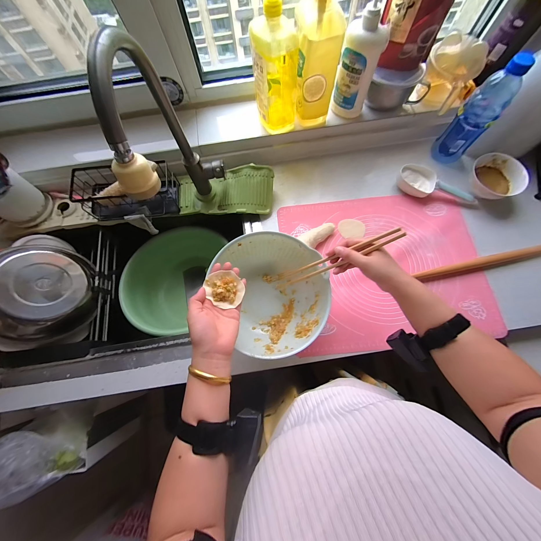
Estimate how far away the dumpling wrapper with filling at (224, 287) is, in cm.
40.9
